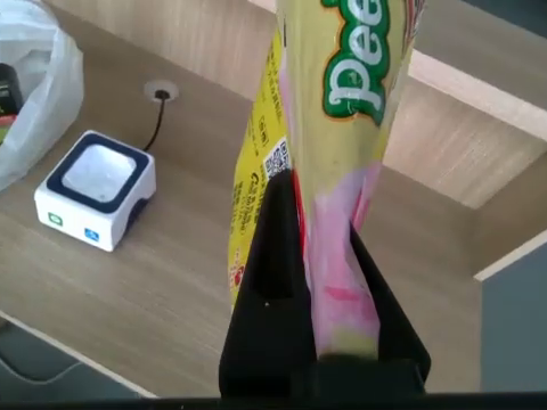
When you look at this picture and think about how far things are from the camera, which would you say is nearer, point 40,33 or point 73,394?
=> point 40,33
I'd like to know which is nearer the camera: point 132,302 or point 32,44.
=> point 132,302
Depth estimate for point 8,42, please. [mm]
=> 520
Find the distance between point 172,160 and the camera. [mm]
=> 540
